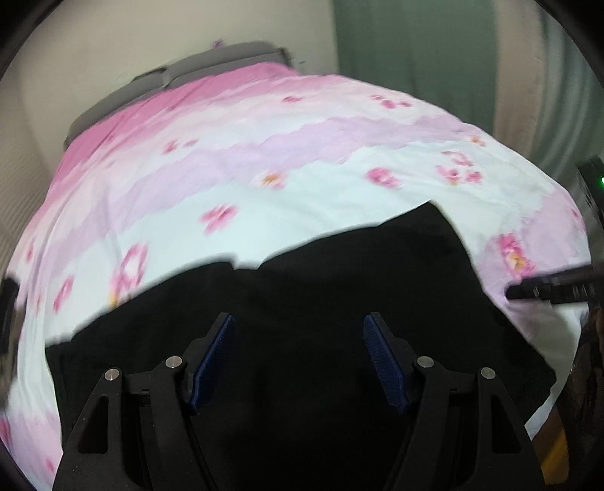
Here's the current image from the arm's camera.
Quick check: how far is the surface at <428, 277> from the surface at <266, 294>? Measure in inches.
The Euclidean distance from the surface at <428, 277> to the surface at <266, 294> measures 5 inches.
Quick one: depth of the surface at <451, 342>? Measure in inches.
Measured from the camera, the surface at <451, 342> is 5 inches away.
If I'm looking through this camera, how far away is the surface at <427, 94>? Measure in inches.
The image puts the surface at <427, 94> at a depth of 44 inches.
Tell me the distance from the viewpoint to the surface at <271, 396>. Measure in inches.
Looking through the camera, the surface at <271, 396> is about 5 inches away.
